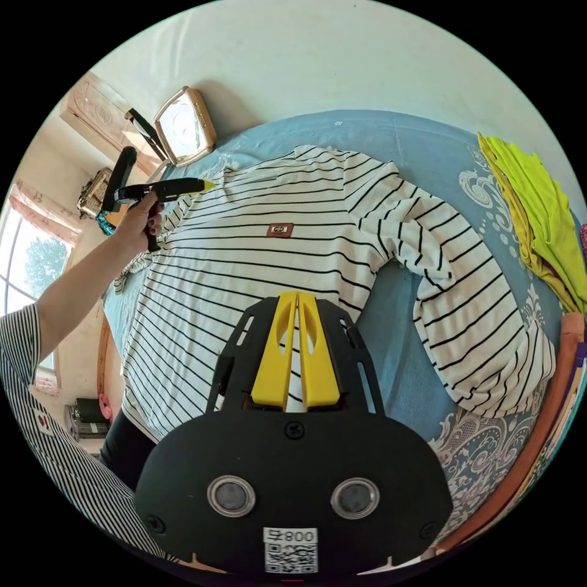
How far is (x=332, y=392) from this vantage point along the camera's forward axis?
61 millimetres

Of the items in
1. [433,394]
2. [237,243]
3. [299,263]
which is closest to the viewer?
[433,394]

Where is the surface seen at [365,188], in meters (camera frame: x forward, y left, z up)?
(0.277, -0.140, 0.214)

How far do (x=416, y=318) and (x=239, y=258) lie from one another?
345 mm

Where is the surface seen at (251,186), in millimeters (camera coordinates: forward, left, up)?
(422, 121, 317)

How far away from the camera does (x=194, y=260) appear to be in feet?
1.36

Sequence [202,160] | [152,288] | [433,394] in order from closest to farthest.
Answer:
[433,394] < [152,288] < [202,160]

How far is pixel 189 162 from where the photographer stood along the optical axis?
0.78m

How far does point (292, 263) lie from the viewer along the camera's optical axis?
300mm

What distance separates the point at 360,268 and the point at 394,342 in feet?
0.40

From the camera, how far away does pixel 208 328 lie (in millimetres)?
328

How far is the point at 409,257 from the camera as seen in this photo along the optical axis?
0.667 ft

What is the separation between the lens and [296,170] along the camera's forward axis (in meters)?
0.36

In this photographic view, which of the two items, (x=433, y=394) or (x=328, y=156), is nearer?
(x=433, y=394)

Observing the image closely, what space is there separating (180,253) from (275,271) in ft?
1.20

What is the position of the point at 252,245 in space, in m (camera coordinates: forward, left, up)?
(0.348, 0.089, 0.111)

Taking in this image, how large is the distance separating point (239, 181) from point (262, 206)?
0.18 meters

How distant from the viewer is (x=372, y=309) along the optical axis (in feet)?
0.77

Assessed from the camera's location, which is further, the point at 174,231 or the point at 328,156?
the point at 174,231

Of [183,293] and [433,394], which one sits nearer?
[433,394]

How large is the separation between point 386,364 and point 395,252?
0.17m

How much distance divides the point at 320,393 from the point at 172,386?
1.451ft

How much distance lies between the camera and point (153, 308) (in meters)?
0.44
